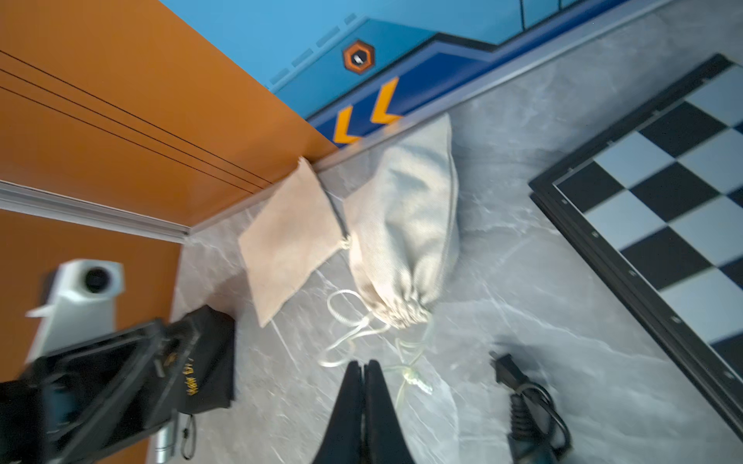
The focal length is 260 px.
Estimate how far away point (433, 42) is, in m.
0.336
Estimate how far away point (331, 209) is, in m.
0.445
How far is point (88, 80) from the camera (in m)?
0.350
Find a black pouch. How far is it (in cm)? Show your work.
Pixel: (207, 392)
Edges: (204, 411), (212, 308)
Size in pixels = √((212 − 204)² + (411 − 308)²) = 103 px
Actual size ≈ 17.9 cm
Distance = focal length × actual size / size in pixels = 260 × 17.9 / 103 = 45.2 cm
